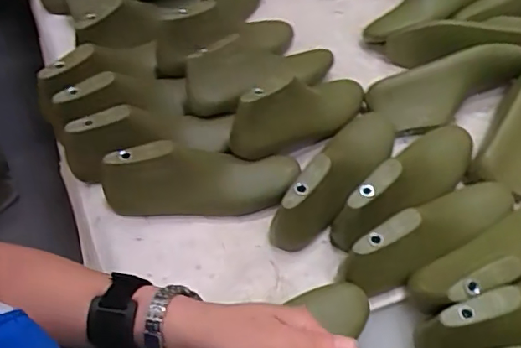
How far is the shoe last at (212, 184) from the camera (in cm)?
68.6
